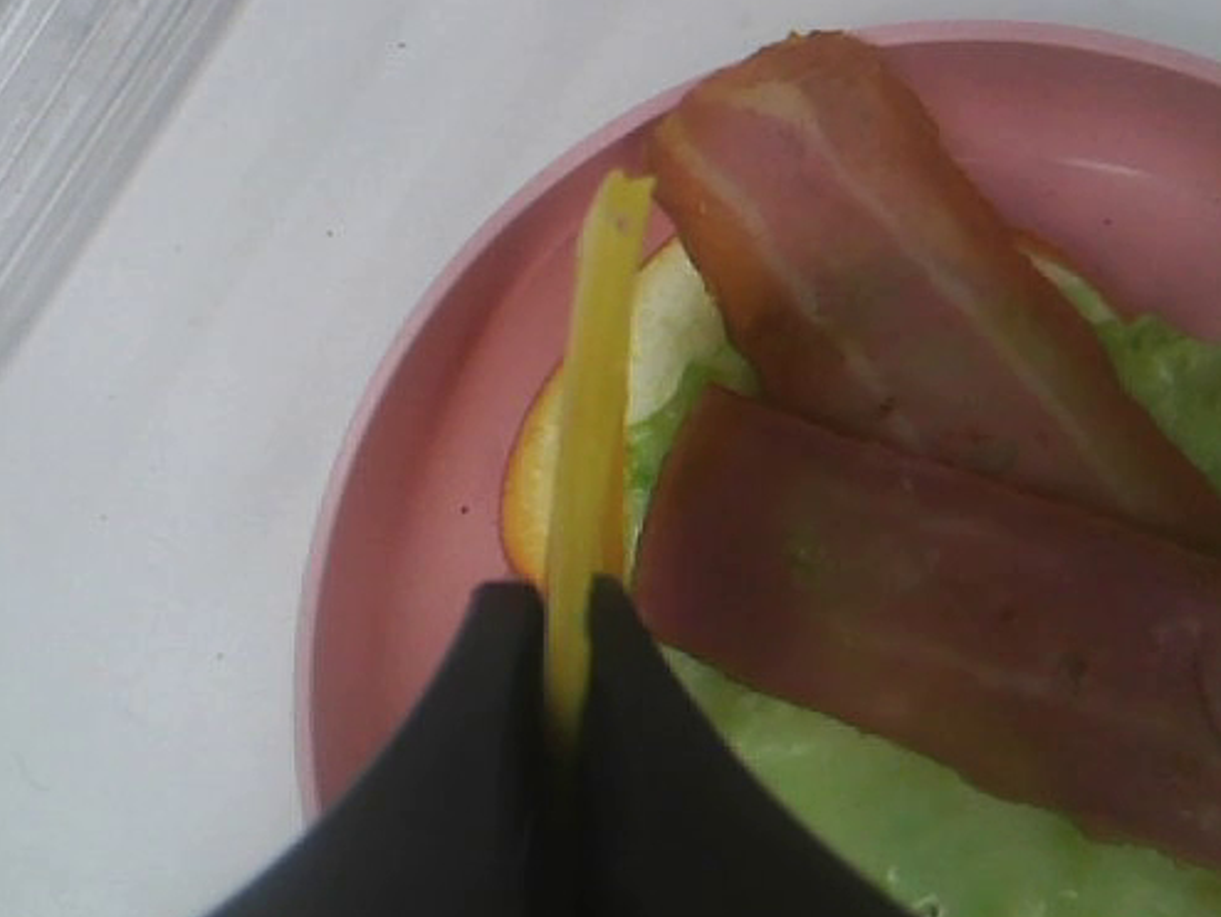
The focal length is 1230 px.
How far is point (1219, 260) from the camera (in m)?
0.21
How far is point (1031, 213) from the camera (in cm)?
21.3
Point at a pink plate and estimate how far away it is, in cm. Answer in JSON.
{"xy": [1177, 174], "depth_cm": 20.5}
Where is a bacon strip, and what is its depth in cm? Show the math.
Position in the image: (1113, 678)
Opposite edges: (967, 777), (1067, 505)
Apparent span = √((1067 − 967)² + (777 − 505)²) = 290 px
Physical span ≈ 4.3 cm
Distance = focal length × physical span / apparent span = 1230 × 4.3 / 290 = 18.2 cm
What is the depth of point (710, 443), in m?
0.19
